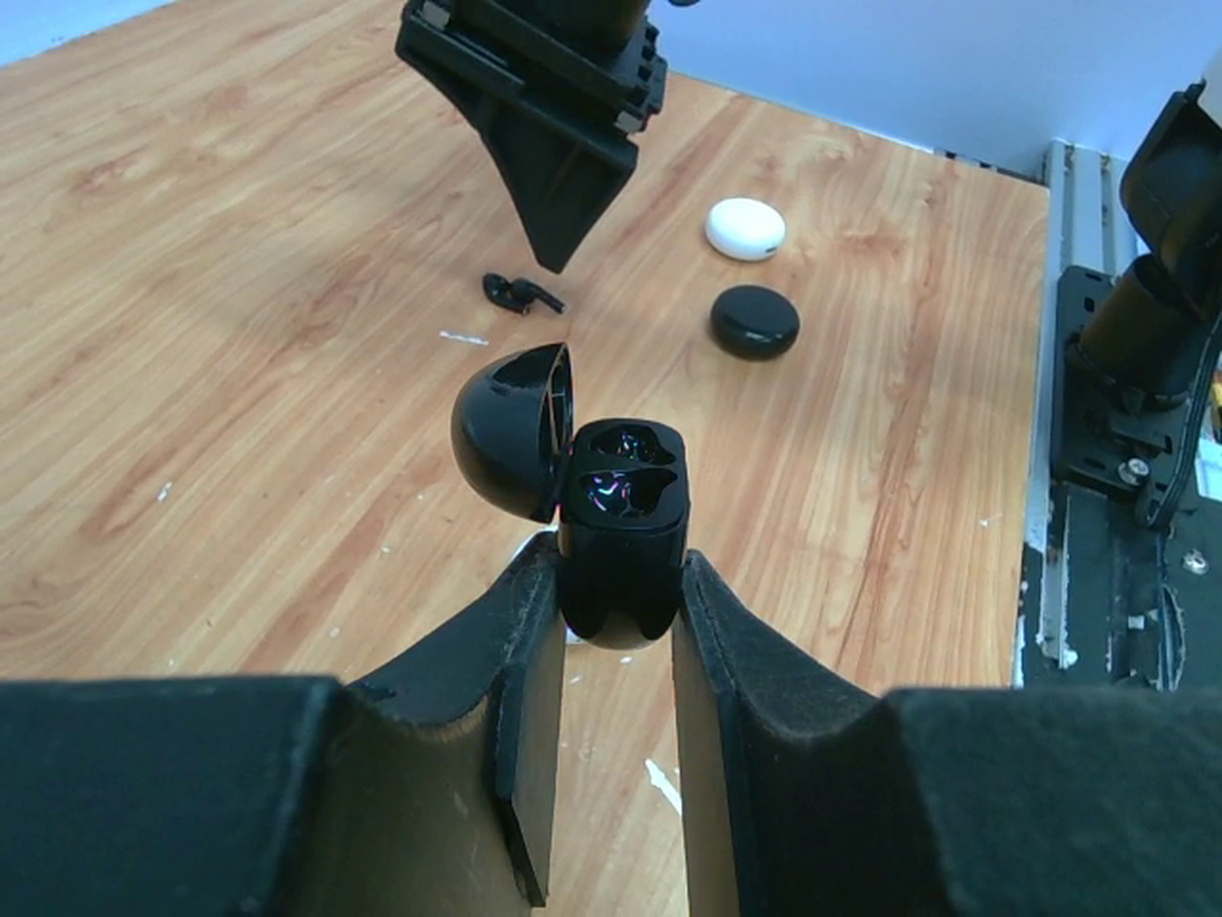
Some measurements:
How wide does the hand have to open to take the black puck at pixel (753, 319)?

0.047 meters.

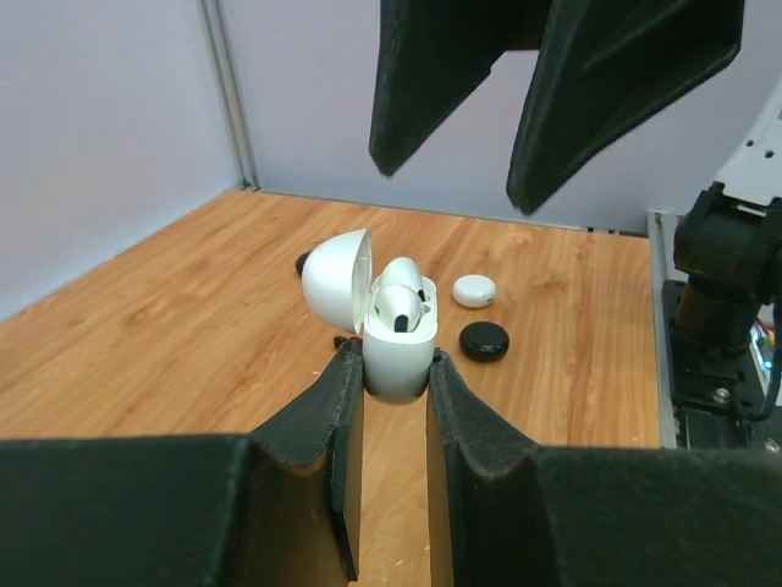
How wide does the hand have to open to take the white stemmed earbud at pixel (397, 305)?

0.013 meters.

